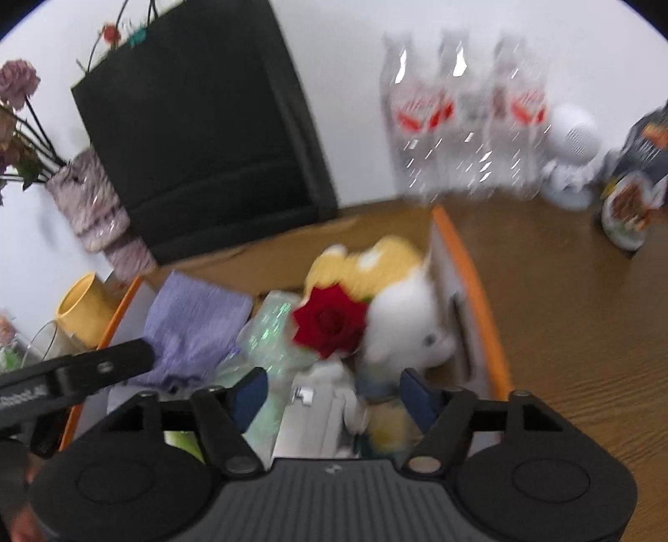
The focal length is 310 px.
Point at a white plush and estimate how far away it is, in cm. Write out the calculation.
Position in the image: (404, 335)
Opposite edges: (362, 344), (438, 313)
Size in pixels = √((438 - 362)² + (344 - 313)²) = 82 px
Actual size ≈ 5.8 cm
Depth = focal length × actual size / size in pixels = 310 × 5.8 / 82 = 21.9 cm
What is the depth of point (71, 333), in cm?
32.3
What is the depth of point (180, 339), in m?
0.243
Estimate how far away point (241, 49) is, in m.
0.191
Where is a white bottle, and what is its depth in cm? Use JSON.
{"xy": [518, 78], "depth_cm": 23.8}
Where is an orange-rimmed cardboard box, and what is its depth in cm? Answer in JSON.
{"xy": [258, 268], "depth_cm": 29.6}
